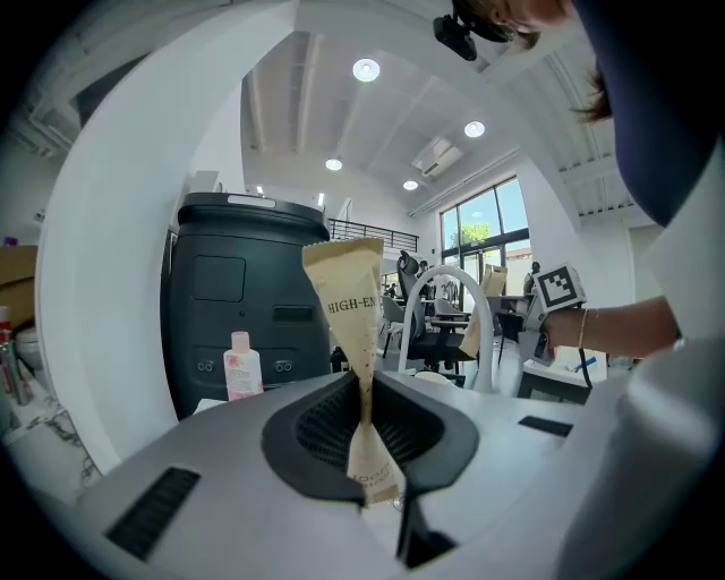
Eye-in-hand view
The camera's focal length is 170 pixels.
At what distance from the camera does the surface at x=488, y=181 appear in meters? Format: JSON
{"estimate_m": 3.81}
Could you check if the surface at x=316, y=249 is closer to the camera than 0.2 m? Format: JSON
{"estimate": true}
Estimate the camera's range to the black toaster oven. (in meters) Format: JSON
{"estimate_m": null}
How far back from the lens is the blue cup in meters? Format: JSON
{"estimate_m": null}
What's the as-the-crow-flies distance from the beige packet at x=346, y=297 to the surface at x=283, y=156 in meters? Format: JSON
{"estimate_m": 6.62}
